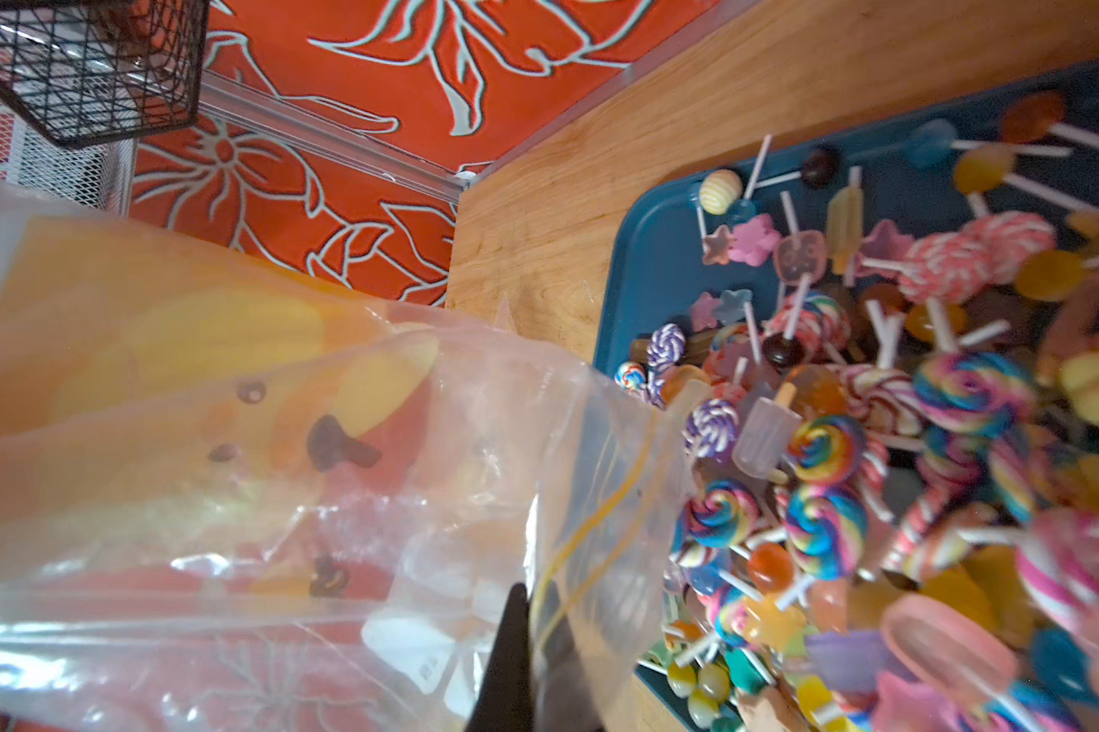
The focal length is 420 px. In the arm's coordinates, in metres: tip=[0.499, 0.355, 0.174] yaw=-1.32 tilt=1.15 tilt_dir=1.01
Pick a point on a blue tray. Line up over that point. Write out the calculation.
Blue tray: pixel (661, 276)
Spot straight below the gripper: (765, 566)
Gap right in the image ≈ -0.076 m
Gap up in the image ≈ 0.145 m
Image right, in the arm's axes = (cos(yaw), sin(yaw)) = (cos(-1.32), sin(-1.32)) = (0.248, -0.969)
Image up, in the arm's axes = (-sin(yaw), cos(yaw)) = (0.969, 0.248)
Move = gap right · image right + gap up · image up = -0.076 · (0.248, -0.969) + 0.145 · (0.969, 0.248) = (0.122, 0.110) m
Goal = tip + move = (0.499, 0.355) + (0.122, 0.110) = (0.621, 0.465) m
Distance to move = √(0.122² + 0.110²) = 0.164 m
Lined up to begin with (within 0.02 m)? 0.164 ≥ 0.02, so no
